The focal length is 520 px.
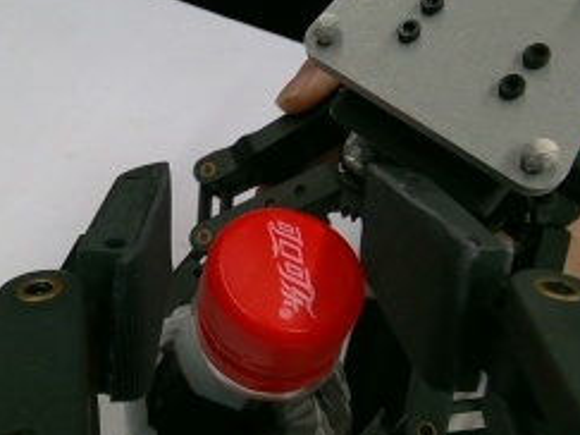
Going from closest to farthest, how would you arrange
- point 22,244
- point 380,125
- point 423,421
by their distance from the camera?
point 380,125
point 423,421
point 22,244

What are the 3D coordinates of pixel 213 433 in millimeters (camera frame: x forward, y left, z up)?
(114, 17, -47)

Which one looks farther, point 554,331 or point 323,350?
point 323,350

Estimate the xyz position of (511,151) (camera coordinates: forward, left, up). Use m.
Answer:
(0.096, -0.039, 0.012)

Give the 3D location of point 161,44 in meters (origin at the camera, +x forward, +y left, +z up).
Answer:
(0.457, 0.118, 0.158)

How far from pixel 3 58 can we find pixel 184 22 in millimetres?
171

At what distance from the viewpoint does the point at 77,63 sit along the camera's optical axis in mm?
413

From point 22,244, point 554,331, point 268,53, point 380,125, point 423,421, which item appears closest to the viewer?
point 554,331

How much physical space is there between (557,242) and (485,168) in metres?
0.057

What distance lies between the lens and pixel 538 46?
9.6cm

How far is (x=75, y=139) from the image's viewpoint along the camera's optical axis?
365 mm

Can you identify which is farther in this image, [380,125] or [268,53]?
[268,53]

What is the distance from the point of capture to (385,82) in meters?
0.100

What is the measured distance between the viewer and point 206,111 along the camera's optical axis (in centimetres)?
42.0

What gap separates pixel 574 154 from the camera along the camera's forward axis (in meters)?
0.093

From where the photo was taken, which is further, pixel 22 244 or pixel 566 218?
pixel 22 244

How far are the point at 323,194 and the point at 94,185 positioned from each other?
23.9cm

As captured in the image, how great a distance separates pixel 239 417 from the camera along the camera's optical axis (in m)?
0.113

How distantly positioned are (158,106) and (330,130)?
28.2cm

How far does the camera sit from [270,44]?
0.500m

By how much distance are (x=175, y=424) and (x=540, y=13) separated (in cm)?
11.2

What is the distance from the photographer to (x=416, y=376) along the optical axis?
0.466ft
